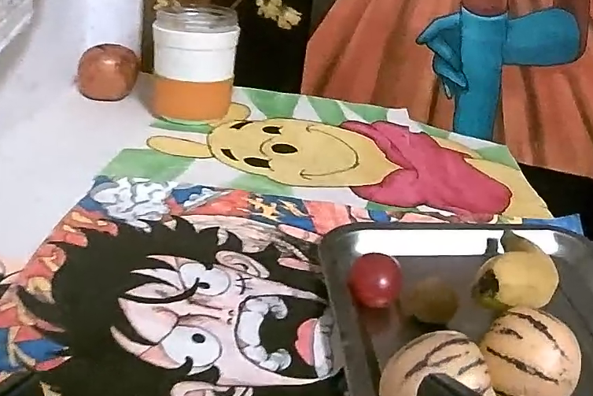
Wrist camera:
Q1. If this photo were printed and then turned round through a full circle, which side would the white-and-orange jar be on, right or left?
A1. Left

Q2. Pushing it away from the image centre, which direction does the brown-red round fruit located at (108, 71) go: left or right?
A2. Left

